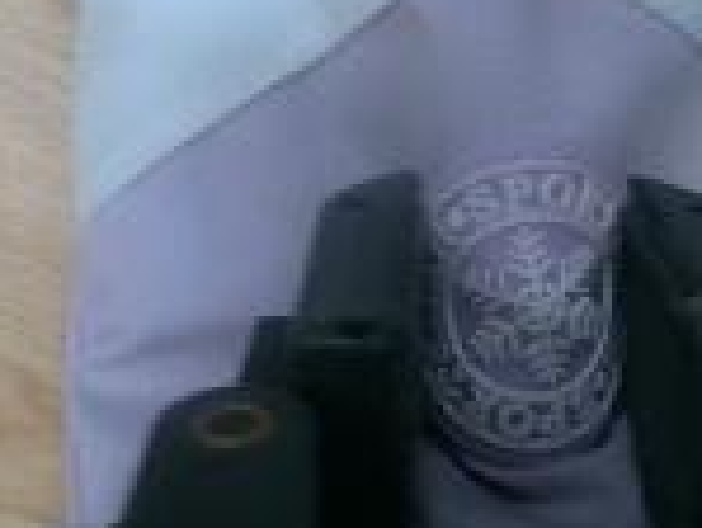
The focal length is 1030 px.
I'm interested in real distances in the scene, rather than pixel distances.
A straight line from pixel (563, 313) to pixel (2, 68) would be 8 cm long.
In camera coordinates, pixel (106, 459) has a depth of 10 cm.
Along the camera's viewing axis, pixel (341, 176) is 9 cm out.
Pixel (106, 459) lies at a distance from pixel (435, 73) of about 5 cm.
The range from the camera to pixel (2, 68) is 14 cm.
Pixel (515, 327) appears at a camera distance of 9 cm.
Seen from the camera, pixel (435, 73) lies at a depth of 9 cm.
